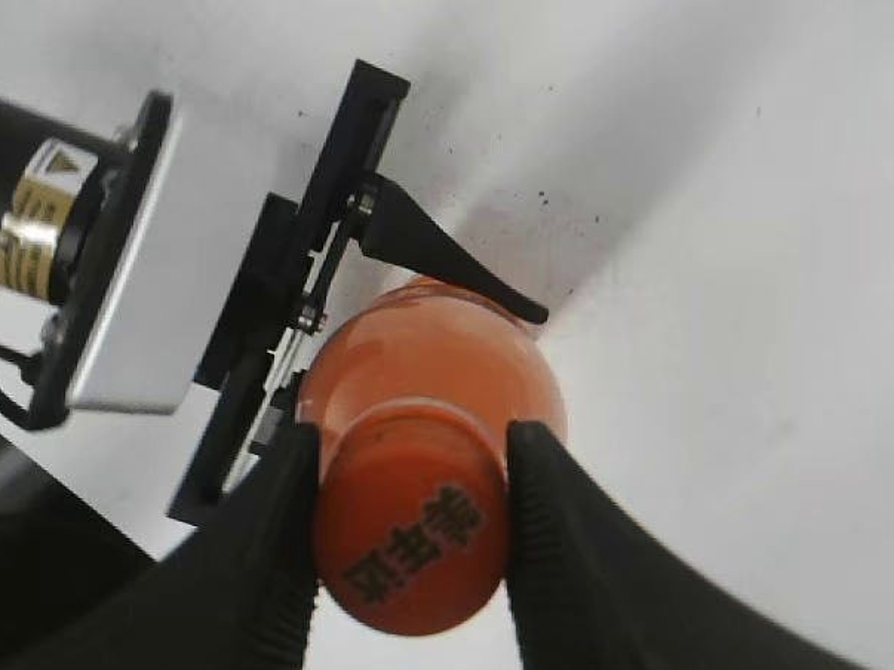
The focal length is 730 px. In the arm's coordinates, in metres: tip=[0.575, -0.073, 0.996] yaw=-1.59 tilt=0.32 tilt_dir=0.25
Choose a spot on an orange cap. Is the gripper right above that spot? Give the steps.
Orange cap: pixel (412, 537)
Going straight down, the gripper lands at: (416, 480)
Error right in the picture: about 0.001 m
Error up in the picture: about -0.002 m
Picture right, in the arm's axes = (cos(yaw), sin(yaw)) = (cos(-1.59), sin(-1.59)) = (-0.019, -1.000)
Picture up, in the arm's axes = (-sin(yaw), cos(yaw)) = (1.000, -0.019)
Move = error right * picture right + error up * picture up = 0.001 * (-0.019, -1.000) + (-0.002) * (1.000, -0.019) = (-0.002, -0.001) m
Goal = tip + move = (0.575, -0.073) + (-0.002, -0.001) = (0.573, -0.074) m
Distance to move = sqrt((-0.002)^2 + (-0.001)^2) = 0.002 m
Lined up (within 0.02 m)? 0.002 < 0.02, so yes
